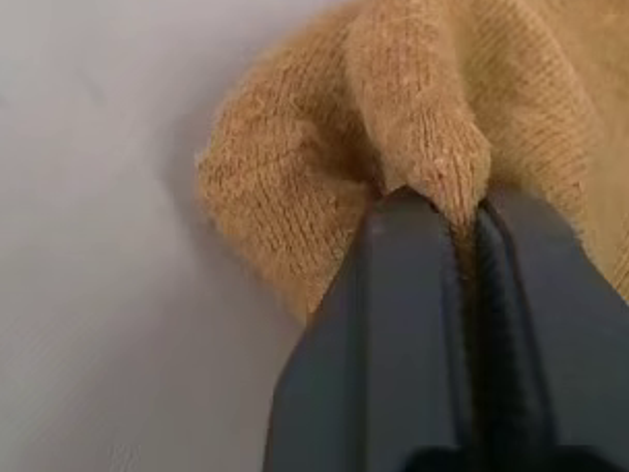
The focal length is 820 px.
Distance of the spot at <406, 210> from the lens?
roughly 0.083 meters

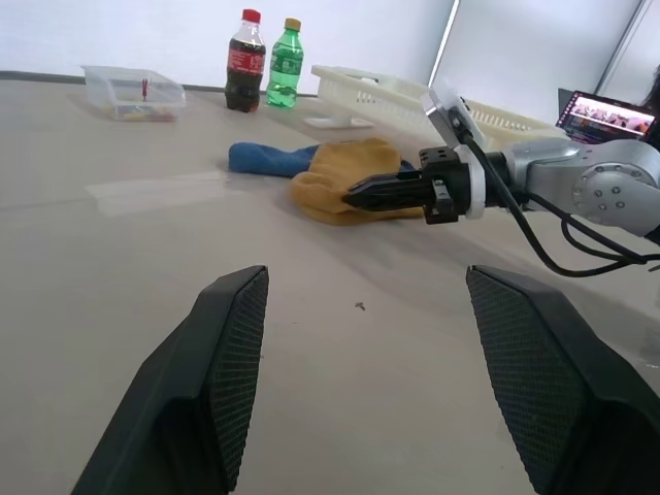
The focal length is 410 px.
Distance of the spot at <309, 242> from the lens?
roughly 0.345 meters

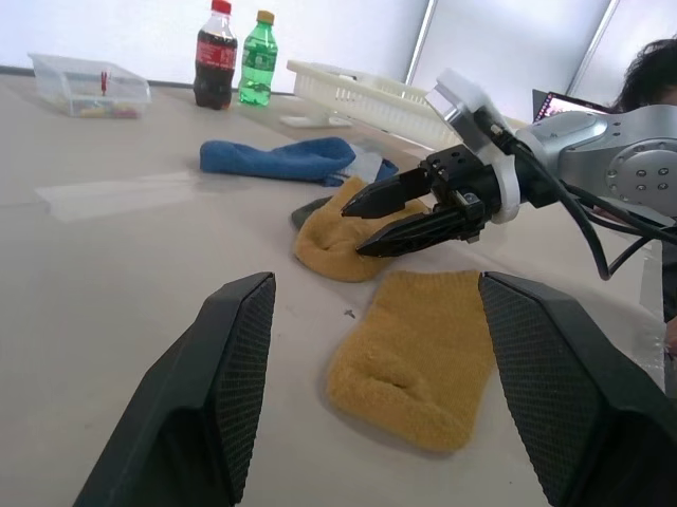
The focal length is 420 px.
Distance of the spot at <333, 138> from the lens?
roughly 0.509 meters

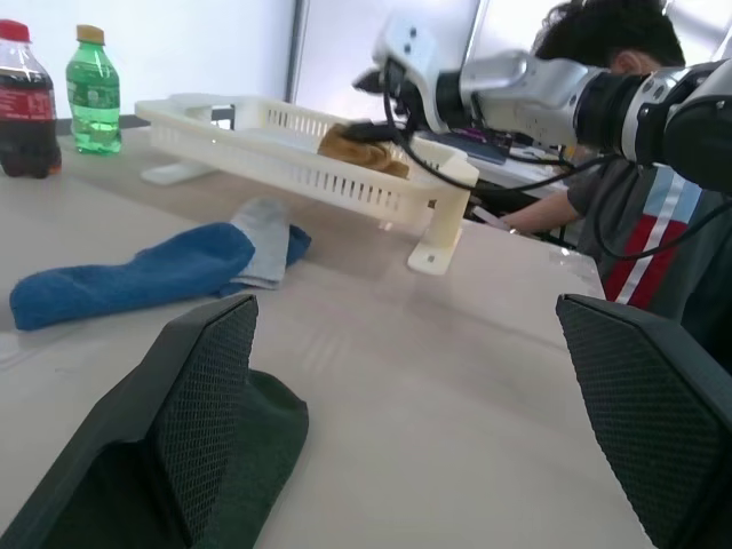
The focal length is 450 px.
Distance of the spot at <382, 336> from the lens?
roughly 0.374 meters

